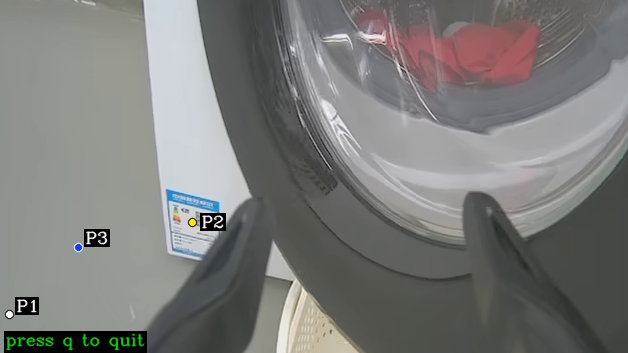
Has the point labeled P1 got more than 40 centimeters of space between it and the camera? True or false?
true
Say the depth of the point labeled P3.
64 centimeters
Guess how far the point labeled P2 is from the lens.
59 centimeters
